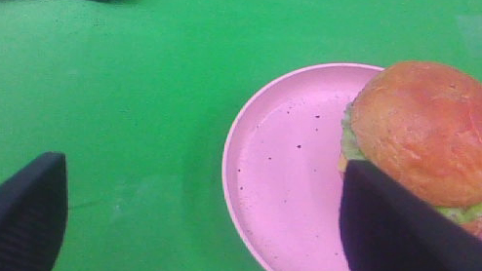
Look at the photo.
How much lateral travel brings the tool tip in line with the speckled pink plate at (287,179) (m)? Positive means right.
0.066
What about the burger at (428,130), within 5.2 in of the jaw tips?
no
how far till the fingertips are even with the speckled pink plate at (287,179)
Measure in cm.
22.4
